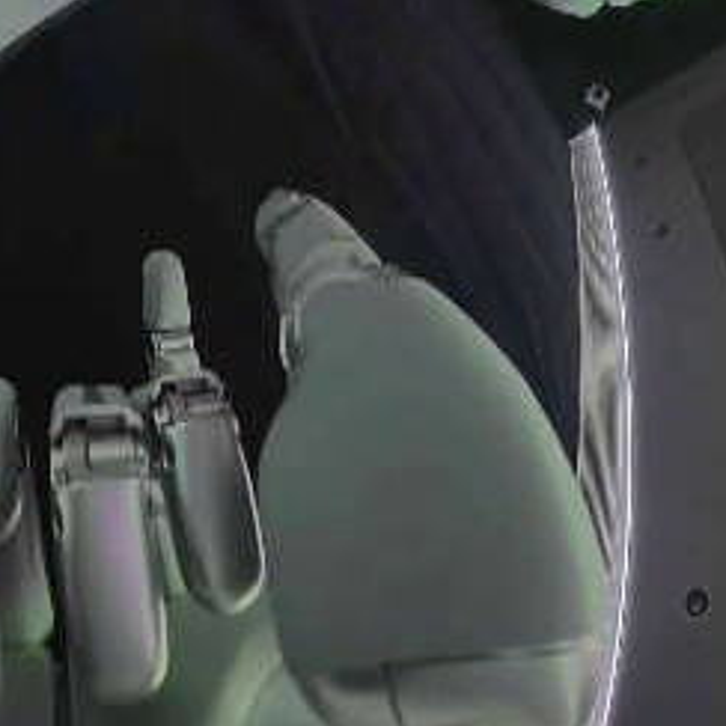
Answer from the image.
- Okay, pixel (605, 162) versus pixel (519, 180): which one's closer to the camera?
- pixel (519, 180)
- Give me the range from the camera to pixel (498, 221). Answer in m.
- 1.39 metres
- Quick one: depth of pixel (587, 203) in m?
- 2.22 metres
